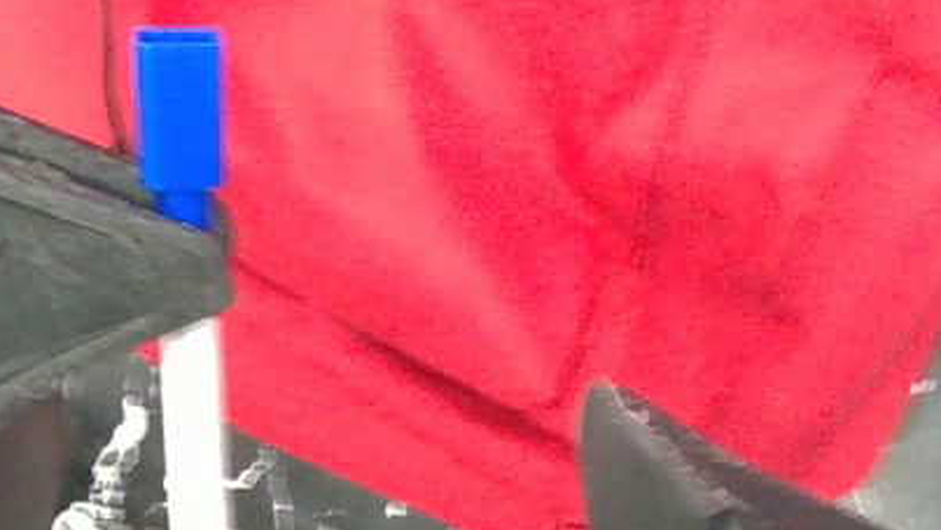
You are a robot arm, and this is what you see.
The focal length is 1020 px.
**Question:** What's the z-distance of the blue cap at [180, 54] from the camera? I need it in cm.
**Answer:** ~15.0 centimetres

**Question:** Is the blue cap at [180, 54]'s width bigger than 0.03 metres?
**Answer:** No

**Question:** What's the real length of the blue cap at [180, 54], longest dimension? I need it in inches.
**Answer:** ~1.1 inches

